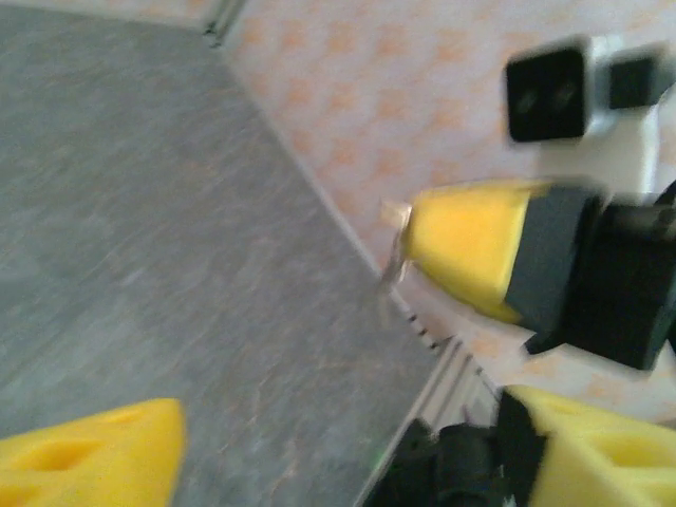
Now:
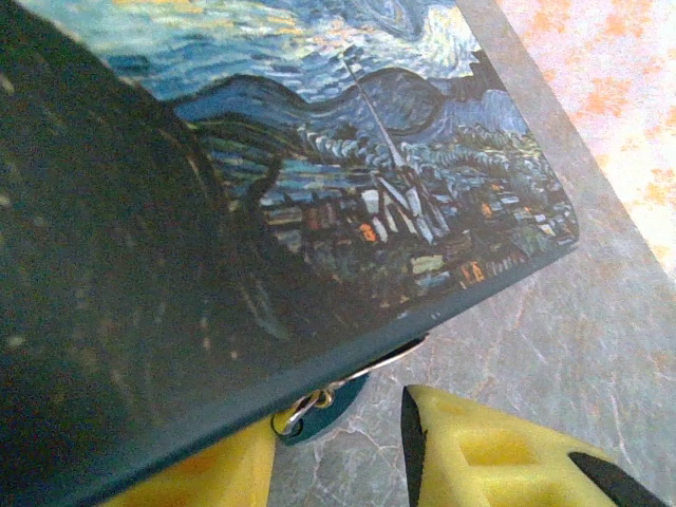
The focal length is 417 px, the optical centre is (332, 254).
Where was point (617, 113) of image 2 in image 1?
[350, 163]
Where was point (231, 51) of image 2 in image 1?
out of view
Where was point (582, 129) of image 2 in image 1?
[333, 174]
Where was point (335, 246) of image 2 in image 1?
out of view
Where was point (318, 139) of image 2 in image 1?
out of view
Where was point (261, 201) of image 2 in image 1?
out of view
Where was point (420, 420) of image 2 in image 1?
on the gripper
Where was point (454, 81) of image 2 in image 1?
out of view
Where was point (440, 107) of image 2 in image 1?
out of view
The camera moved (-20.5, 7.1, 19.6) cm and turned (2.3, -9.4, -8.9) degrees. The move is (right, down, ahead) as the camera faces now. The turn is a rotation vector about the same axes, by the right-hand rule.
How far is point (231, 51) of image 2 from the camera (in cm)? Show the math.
Same point in image 1: out of view, so can't triangulate
Depth ≈ 6.1 cm
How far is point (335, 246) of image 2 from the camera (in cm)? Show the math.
Same point in image 1: out of view, so can't triangulate
Depth ≈ 6.0 cm
